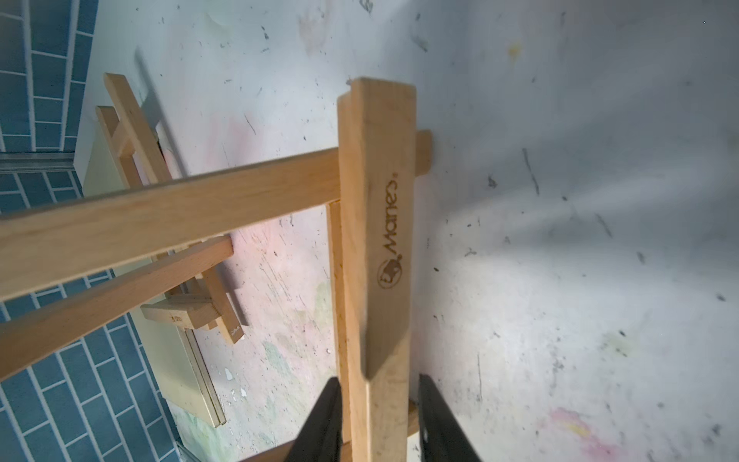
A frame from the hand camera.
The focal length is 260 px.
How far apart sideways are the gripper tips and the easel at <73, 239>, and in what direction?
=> Left 3.3 in
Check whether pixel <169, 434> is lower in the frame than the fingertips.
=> Yes
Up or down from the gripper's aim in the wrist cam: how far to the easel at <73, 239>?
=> Up 2.2 in
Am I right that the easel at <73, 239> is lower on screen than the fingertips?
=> No
